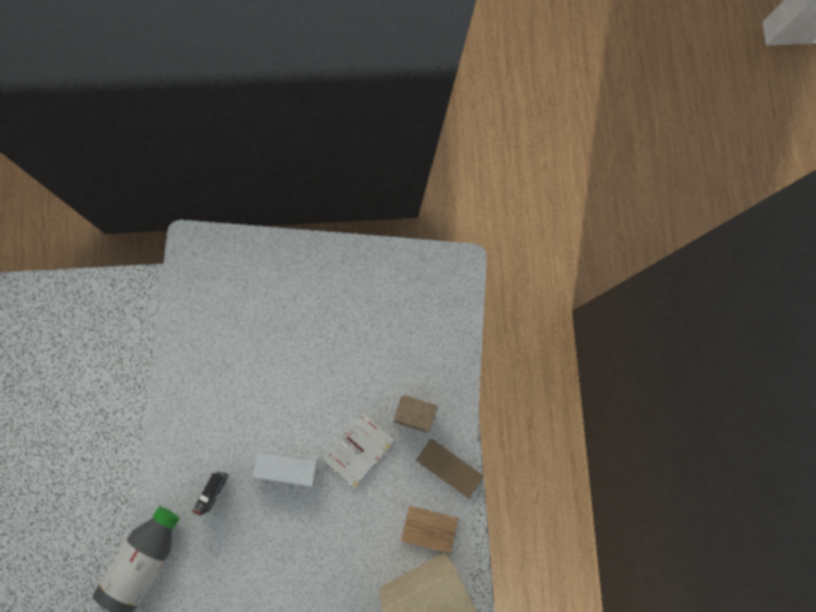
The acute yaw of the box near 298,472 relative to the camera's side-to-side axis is 9°.
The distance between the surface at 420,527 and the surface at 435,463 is 81 millimetres.
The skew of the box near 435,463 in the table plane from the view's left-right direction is 35°.
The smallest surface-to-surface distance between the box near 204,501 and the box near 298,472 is 33 millimetres.
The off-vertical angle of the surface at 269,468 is 90°.
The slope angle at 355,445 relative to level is 0°.
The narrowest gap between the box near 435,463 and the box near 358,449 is 36 millimetres.
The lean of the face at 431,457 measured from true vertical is 90°.
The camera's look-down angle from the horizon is 80°.
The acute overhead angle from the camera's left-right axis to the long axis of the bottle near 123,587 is 60°.
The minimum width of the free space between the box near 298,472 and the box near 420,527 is 123 millimetres.
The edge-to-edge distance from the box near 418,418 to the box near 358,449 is 16 millimetres.
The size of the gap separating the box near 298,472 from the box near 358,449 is 5 millimetres.
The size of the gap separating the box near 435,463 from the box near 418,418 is 11 millimetres.
